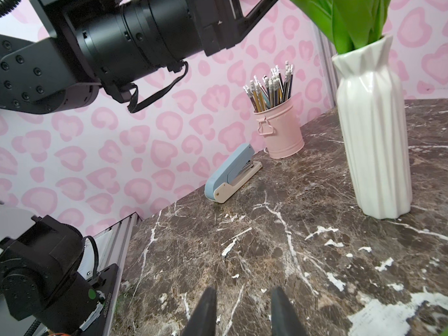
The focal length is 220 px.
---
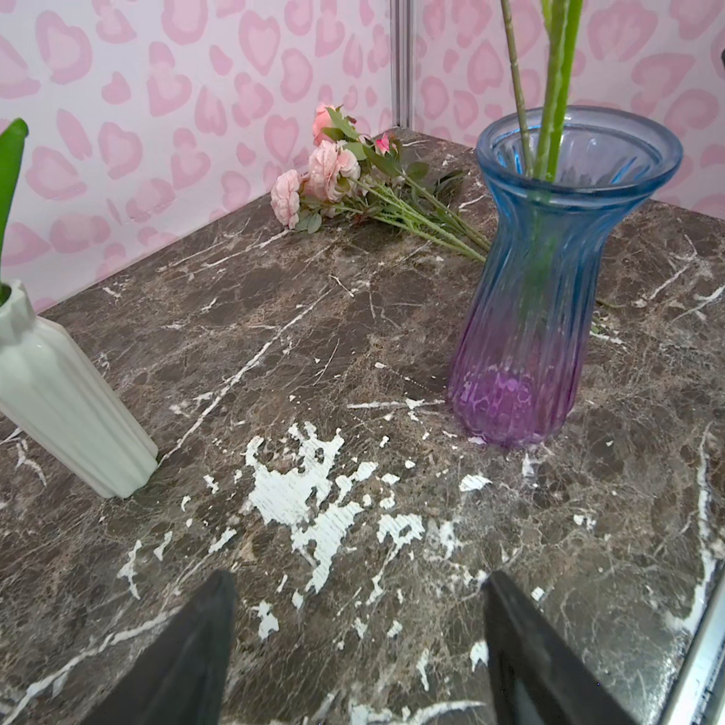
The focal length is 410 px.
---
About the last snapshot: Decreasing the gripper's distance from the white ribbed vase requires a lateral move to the left.
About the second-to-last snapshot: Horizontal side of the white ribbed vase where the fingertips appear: left
